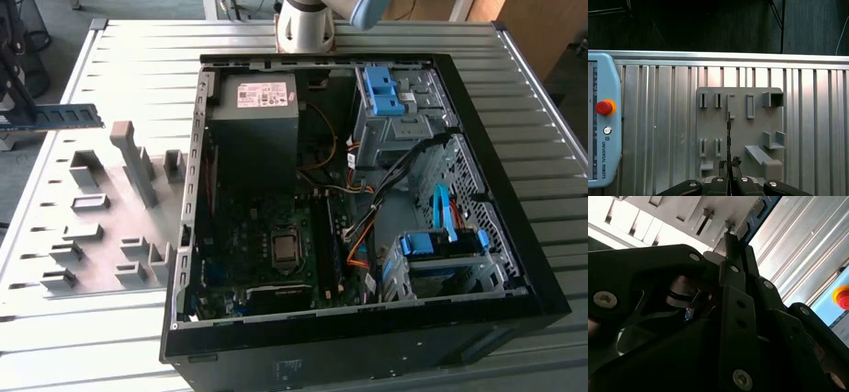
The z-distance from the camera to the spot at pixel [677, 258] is 11.0 centimetres.
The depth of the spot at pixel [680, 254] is 11.4 centimetres.
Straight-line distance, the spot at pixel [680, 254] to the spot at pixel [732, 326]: 4.5 centimetres.
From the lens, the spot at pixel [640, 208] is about 37.3 centimetres away.
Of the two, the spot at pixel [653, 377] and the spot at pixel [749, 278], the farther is the spot at pixel [749, 278].
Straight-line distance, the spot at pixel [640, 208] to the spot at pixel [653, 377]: 35.5 centimetres.
